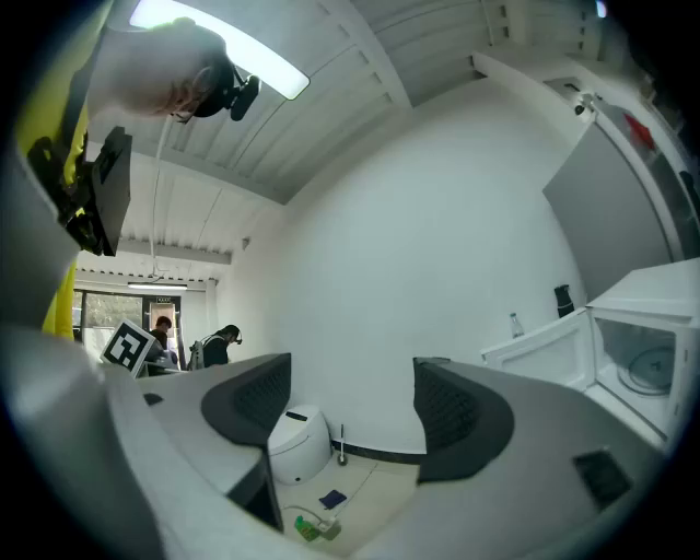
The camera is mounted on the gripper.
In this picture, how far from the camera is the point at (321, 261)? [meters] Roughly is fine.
~1.47 m

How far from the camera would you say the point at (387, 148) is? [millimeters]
~1177 mm

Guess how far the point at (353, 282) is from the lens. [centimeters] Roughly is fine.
~125 cm

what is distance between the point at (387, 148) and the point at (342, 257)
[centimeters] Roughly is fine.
~103 cm

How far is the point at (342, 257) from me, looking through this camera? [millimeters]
~1333 mm

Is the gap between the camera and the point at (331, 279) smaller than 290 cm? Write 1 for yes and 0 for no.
1

